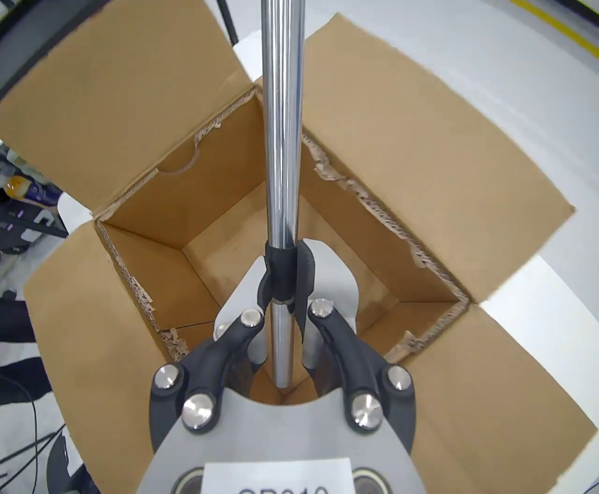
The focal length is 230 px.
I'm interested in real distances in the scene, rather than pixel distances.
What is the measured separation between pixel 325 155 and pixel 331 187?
0.036 meters

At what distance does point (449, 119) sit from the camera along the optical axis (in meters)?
0.204

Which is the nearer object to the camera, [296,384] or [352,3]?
[296,384]

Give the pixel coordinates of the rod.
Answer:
[281, 139]

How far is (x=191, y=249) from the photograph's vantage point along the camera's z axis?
0.383 meters

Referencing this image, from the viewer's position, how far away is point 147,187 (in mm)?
254

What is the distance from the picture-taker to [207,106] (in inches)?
9.13

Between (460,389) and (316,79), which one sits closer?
(460,389)

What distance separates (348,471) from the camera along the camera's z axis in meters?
0.049

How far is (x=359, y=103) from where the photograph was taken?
222 mm

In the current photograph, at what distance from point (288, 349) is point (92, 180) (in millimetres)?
254

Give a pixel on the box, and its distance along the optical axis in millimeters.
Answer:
(421, 164), 203 millimeters

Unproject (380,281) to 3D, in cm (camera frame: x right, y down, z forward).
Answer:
(12.7, 5.3, 33.5)

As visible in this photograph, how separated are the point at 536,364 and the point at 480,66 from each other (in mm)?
1636

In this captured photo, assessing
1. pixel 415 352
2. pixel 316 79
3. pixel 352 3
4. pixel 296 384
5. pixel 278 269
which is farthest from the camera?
pixel 352 3

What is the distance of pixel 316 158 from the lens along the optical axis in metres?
0.225

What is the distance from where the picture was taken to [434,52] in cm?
114.8

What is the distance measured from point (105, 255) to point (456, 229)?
33.6 cm

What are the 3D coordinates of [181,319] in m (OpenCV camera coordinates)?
(-0.129, 0.083, 0.259)
